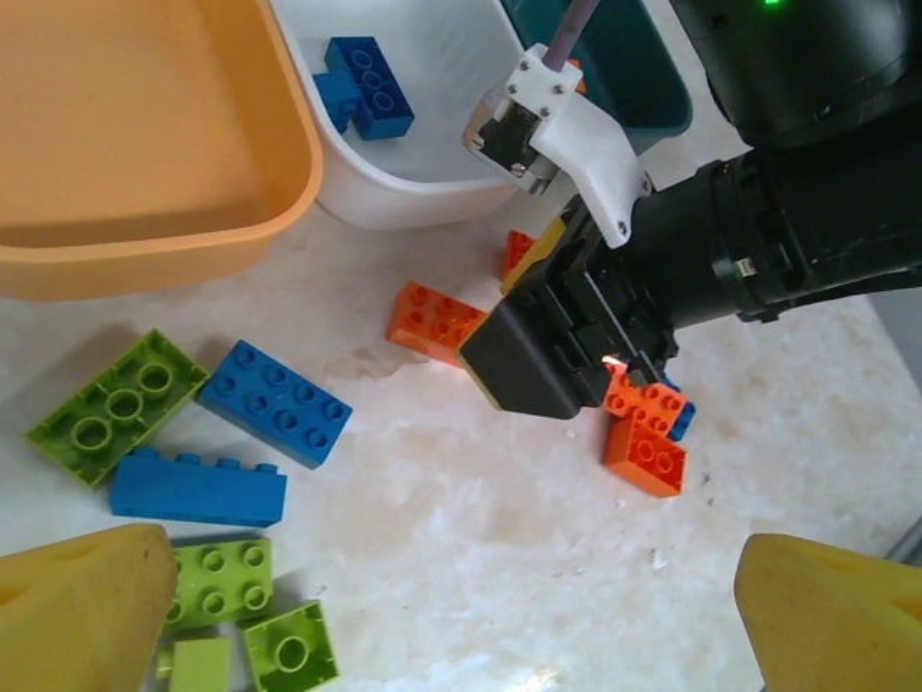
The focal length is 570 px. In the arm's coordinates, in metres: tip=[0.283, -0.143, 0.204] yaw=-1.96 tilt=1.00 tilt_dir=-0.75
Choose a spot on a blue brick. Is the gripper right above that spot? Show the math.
Blue brick: at (385, 116)
Going straight down, the gripper lands at: (248, 594)
Gap right in the picture ≈ 0.037 m
Gap up in the picture ≈ 0.274 m
Picture right, in the arm's axes = (cos(yaw), sin(yaw)) = (cos(-1.96), sin(-1.96)) = (-0.379, -0.925)
Picture up, in the arm's axes = (-sin(yaw), cos(yaw)) = (0.925, -0.379)
Move = gap right · picture right + gap up · picture up = 0.037 · (-0.379, -0.925) + 0.274 · (0.925, -0.379) = (0.239, -0.138) m
Target = tip + move = (0.283, -0.143) + (0.239, -0.138) = (0.522, -0.281) m
Distance to move = √(0.239² + (-0.138)²) = 0.276 m
Lined up (within 0.02 m)? 0.276 ≥ 0.02, so no
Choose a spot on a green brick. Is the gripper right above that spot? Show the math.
Green brick: at (120, 410)
Going straight down, the gripper lands at: (248, 594)
Gap right in the picture ≈ -0.063 m
Gap up in the picture ≈ 0.068 m
Picture right, in the arm's axes = (cos(yaw), sin(yaw)) = (cos(-1.96), sin(-1.96)) = (-0.379, -0.925)
Picture up, in the arm's axes = (-sin(yaw), cos(yaw)) = (0.925, -0.379)
Move = gap right · picture right + gap up · picture up = -0.063 · (-0.379, -0.925) + 0.068 · (0.925, -0.379) = (0.087, 0.033) m
Target = tip + move = (0.283, -0.143) + (0.087, 0.033) = (0.370, -0.110) m
Distance to move = √(0.087² + 0.033²) = 0.093 m
Lined up (within 0.02 m)? 0.093 ≥ 0.02, so no
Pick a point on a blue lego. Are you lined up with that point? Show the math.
Blue lego: at (254, 392)
Going straight down, the gripper lands at: (248, 594)
Gap right in the picture ≈ -0.012 m
Gap up in the picture ≈ 0.084 m
Picture right, in the arm's axes = (cos(yaw), sin(yaw)) = (cos(-1.96), sin(-1.96)) = (-0.379, -0.925)
Picture up, in the arm's axes = (-sin(yaw), cos(yaw)) = (0.925, -0.379)
Move = gap right · picture right + gap up · picture up = -0.012 · (-0.379, -0.925) + 0.084 · (0.925, -0.379) = (0.082, -0.021) m
Target = tip + move = (0.283, -0.143) + (0.082, -0.021) = (0.365, -0.164) m
Distance to move = √(0.082² + (-0.021)²) = 0.085 m
Lined up (within 0.02 m)? 0.085 ≥ 0.02, so no
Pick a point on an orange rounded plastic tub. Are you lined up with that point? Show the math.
Orange rounded plastic tub: at (162, 144)
Going straight down, the gripper lands at: (248, 594)
Gap right in the picture ≈ -0.078 m
Gap up in the picture ≈ 0.217 m
Picture right, in the arm's axes = (cos(yaw), sin(yaw)) = (cos(-1.96), sin(-1.96)) = (-0.379, -0.925)
Picture up, in the arm's axes = (-sin(yaw), cos(yaw)) = (0.925, -0.379)
Move = gap right · picture right + gap up · picture up = -0.078 · (-0.379, -0.925) + 0.217 · (0.925, -0.379) = (0.230, -0.010) m
Target = tip + move = (0.283, -0.143) + (0.230, -0.010) = (0.513, -0.153) m
Distance to move = √(0.230² + (-0.010)²) = 0.230 m
Lined up (within 0.02 m)? 0.230 ≥ 0.02, so no
